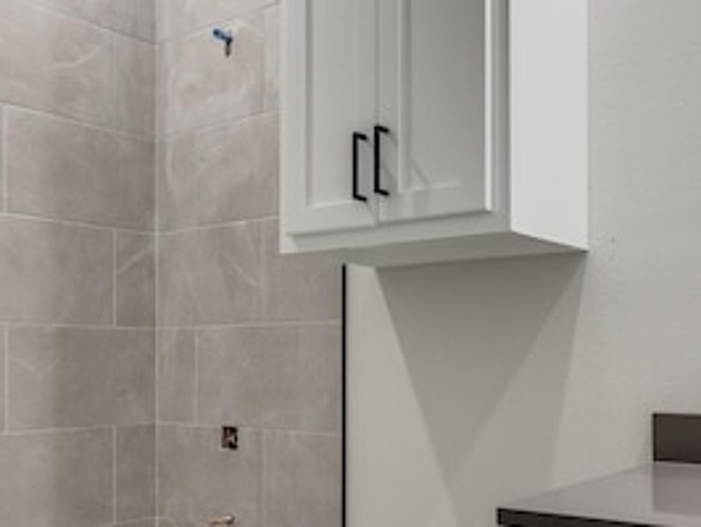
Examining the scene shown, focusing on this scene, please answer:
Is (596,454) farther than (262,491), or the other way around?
(262,491)

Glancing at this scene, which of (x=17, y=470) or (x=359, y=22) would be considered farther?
(x=17, y=470)

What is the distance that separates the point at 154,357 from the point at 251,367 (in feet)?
1.57

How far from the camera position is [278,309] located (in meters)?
2.44

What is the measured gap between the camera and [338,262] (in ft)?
7.03

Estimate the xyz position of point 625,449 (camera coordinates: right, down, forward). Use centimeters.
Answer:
(57, 39, 165)

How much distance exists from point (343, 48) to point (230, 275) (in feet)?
3.14

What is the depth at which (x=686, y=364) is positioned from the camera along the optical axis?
157cm

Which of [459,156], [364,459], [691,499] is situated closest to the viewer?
[691,499]

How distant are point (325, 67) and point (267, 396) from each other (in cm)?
99

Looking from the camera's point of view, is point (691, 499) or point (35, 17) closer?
point (691, 499)

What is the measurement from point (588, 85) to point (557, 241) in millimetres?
372

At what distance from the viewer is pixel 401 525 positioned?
6.75ft

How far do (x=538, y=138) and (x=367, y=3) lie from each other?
45 cm

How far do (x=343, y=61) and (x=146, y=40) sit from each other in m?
1.28

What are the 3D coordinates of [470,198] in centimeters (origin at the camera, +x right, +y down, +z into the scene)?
(23, -12, 156)

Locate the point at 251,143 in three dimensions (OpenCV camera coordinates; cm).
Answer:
(-26, -33, 257)

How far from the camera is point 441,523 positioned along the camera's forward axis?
6.45 feet

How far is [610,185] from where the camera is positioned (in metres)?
1.73

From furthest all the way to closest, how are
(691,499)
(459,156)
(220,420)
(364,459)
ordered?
(220,420)
(364,459)
(459,156)
(691,499)

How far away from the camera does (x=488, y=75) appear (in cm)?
157

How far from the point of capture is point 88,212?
2.72m

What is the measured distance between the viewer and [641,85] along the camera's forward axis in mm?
1708
